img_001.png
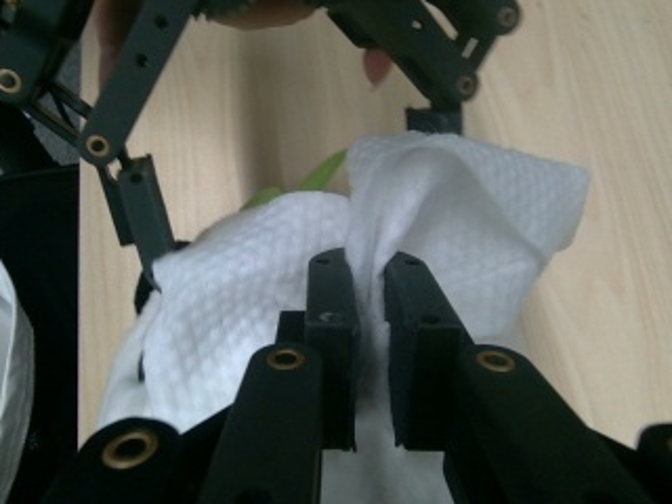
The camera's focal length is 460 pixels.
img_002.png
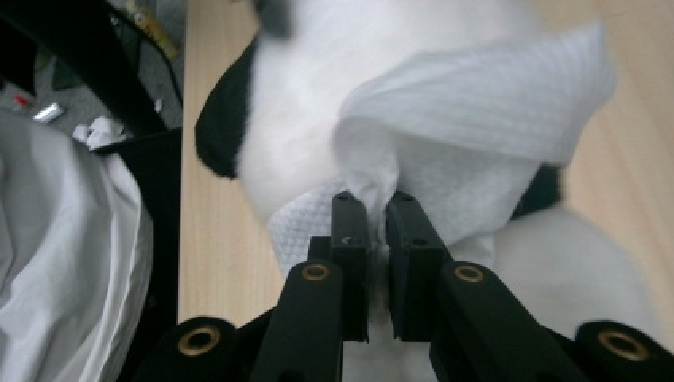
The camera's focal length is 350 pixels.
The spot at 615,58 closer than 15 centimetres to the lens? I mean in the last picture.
no

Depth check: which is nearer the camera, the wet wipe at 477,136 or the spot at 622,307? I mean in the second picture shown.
the wet wipe at 477,136

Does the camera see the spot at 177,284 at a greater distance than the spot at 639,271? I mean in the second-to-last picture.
no

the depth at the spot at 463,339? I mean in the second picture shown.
around 5.6 centimetres

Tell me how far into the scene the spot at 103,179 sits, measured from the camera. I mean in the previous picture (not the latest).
around 11.8 centimetres

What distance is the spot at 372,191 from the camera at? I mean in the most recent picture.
around 9.7 centimetres

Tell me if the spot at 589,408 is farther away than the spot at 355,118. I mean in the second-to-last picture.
no

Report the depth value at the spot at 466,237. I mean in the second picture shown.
around 11.9 centimetres

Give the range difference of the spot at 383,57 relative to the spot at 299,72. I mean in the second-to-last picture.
around -11.0 centimetres

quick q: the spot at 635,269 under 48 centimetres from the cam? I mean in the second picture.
yes

